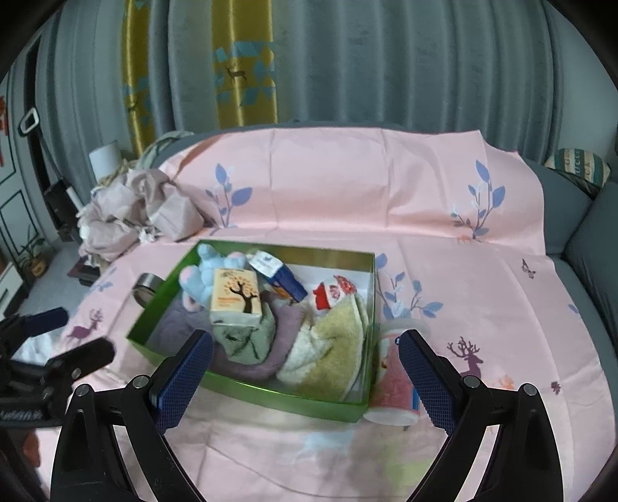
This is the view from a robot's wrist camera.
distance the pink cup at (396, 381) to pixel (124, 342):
376 millimeters
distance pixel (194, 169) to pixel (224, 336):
442 millimeters
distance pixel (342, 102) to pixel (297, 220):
573 millimeters
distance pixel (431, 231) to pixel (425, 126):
576 millimeters
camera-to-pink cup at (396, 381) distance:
191 millimeters
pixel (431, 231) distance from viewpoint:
469 millimeters
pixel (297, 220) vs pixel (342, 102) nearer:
Pixel (297, 220)
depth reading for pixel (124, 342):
276 millimeters
